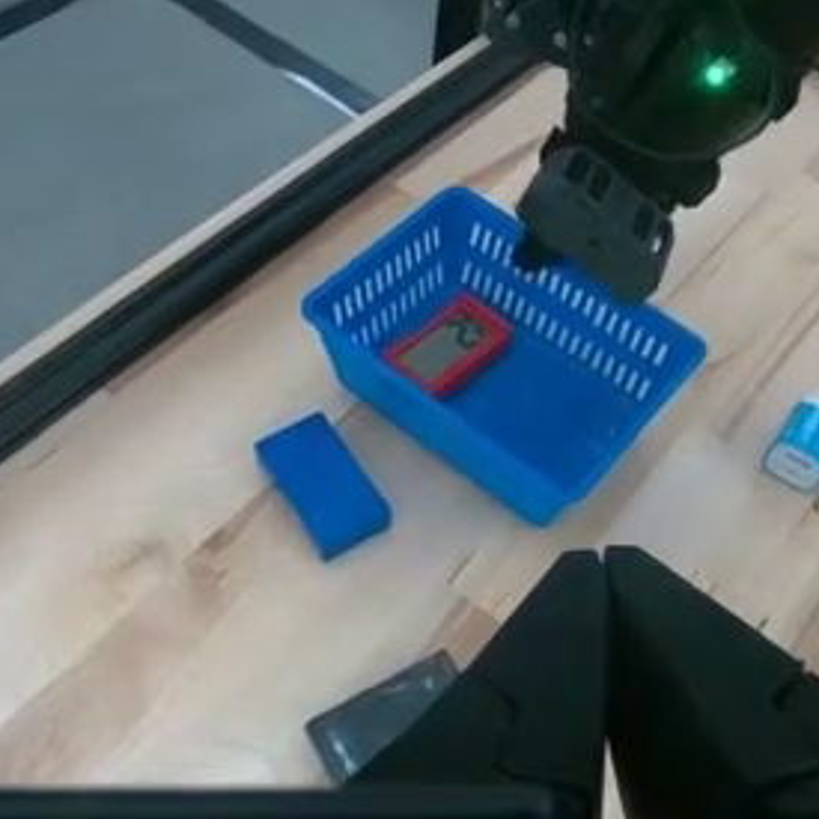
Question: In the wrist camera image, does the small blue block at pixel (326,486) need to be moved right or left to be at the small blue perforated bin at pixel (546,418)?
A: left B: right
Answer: B

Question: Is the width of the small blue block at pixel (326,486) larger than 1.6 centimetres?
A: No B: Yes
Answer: B

